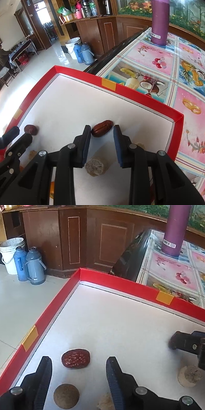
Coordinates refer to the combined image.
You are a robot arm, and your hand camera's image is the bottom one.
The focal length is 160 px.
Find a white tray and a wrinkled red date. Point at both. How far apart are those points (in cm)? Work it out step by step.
White tray: pixel (122, 320), depth ≈ 20.1 cm
Wrinkled red date: pixel (75, 358), depth ≈ 15.0 cm
Offset across the image ≈ 6.9 cm
Depth offset = 20.1 − 15.0 = 5.1 cm
Distance = √(offset across the image² + depth offset²) = √(6.9² + 5.1²) = 8.6 cm
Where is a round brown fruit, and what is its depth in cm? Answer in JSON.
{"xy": [66, 396], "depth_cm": 12.0}
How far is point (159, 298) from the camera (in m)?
0.212
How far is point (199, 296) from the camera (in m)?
0.266
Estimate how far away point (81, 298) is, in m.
0.224
